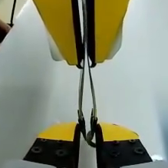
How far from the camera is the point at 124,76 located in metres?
0.198

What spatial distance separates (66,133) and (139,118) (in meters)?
0.095

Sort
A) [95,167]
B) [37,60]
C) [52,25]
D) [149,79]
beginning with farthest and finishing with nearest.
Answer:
[37,60], [149,79], [95,167], [52,25]

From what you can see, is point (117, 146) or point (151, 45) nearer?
point (117, 146)

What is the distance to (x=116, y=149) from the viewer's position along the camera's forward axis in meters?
0.079

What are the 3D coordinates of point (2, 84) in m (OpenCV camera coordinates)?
(-0.104, 0.005, 0.190)

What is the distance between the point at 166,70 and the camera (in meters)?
0.201

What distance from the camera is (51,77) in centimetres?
19.9

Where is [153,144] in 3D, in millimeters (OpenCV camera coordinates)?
(66, 63, 142)

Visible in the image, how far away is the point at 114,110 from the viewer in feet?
0.556

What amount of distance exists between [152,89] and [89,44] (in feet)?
0.483

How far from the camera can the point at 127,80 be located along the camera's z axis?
0.193 metres

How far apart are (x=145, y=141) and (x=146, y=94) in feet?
0.194

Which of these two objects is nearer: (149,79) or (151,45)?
(149,79)

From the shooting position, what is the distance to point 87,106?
0.568 feet

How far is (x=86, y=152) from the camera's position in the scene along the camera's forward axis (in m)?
0.142

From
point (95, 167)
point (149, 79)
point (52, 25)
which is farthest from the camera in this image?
point (149, 79)

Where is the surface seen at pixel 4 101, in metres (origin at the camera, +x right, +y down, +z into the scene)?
(-0.093, 0.024, 0.176)

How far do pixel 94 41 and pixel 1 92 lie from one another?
6.53 inches

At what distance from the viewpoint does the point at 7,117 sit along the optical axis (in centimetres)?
16.2

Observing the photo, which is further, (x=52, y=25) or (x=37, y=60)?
(x=37, y=60)

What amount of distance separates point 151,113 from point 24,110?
0.136 metres

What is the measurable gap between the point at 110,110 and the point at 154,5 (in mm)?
301
